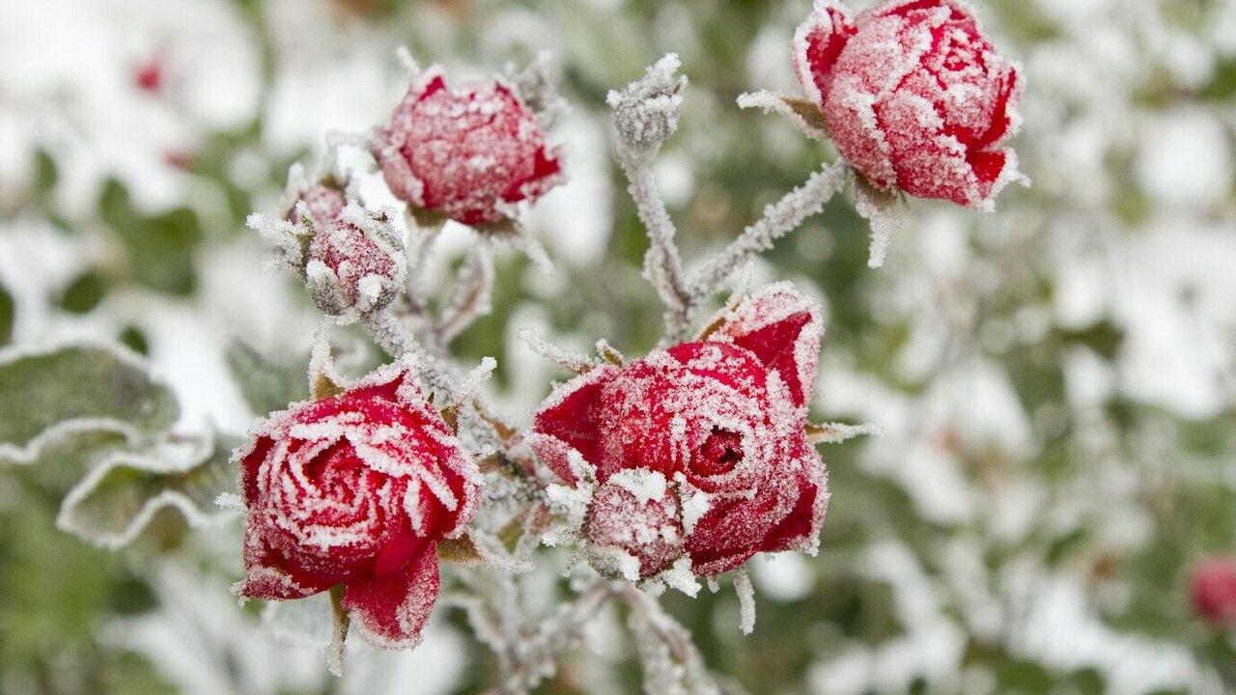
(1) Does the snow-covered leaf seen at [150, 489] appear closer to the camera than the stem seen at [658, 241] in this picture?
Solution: No
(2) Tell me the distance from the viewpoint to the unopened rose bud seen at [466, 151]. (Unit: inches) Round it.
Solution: The distance between the lens and the unopened rose bud seen at [466, 151] is 11 inches.
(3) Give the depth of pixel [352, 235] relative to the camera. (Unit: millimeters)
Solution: From the viewpoint of this photo, pixel [352, 235] is 245 millimeters away.
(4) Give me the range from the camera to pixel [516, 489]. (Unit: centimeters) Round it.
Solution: The depth of pixel [516, 489] is 25 centimeters.
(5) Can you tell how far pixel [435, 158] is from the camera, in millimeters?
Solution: In this image, the depth of pixel [435, 158] is roughly 270 millimeters.
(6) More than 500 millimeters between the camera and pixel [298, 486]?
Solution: No
